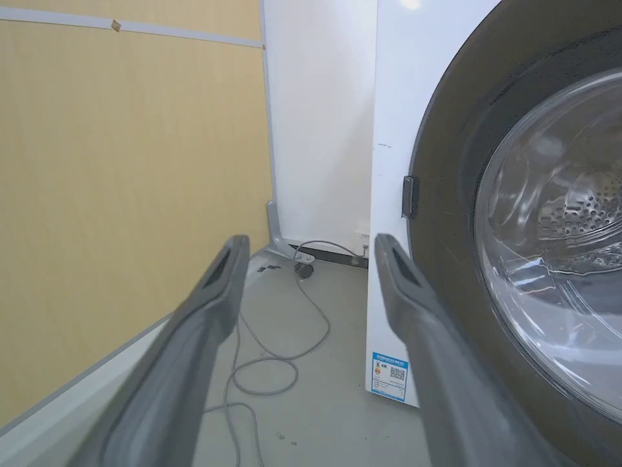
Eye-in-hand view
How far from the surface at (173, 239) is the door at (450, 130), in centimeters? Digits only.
74.6
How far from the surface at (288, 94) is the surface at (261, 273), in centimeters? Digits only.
66.4
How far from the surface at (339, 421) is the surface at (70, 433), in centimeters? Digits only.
57.3
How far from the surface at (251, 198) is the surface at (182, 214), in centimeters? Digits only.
29.0
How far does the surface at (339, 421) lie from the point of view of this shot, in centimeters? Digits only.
66.5
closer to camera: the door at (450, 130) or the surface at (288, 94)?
door at (450, 130)
